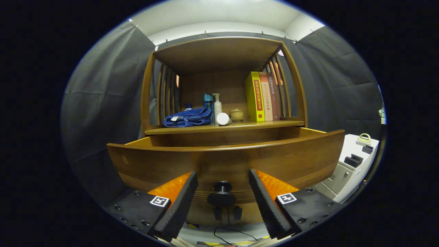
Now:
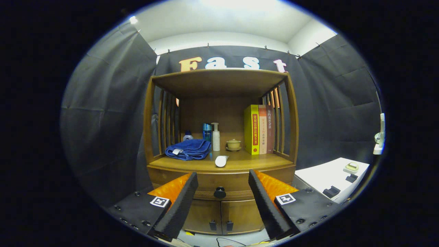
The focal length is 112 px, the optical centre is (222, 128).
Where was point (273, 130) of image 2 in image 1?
[277, 96]
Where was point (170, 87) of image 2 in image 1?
[170, 60]
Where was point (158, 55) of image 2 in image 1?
[156, 45]
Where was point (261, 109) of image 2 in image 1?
[262, 75]
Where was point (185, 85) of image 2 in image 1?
[184, 57]
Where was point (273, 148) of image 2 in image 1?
[279, 114]
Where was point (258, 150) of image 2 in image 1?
[263, 116]
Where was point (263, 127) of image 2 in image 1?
[266, 92]
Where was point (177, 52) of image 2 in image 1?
[174, 41]
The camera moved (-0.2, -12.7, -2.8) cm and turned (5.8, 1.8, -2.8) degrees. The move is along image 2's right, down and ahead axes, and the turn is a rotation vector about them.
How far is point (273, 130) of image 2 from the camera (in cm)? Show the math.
Same point in image 1: (277, 96)
Lens distortion: too large to triangulate
Depth ≈ 52.8 cm
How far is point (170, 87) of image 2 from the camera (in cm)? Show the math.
Same point in image 1: (170, 60)
Lens distortion: too large to triangulate
Depth ≈ 49.2 cm
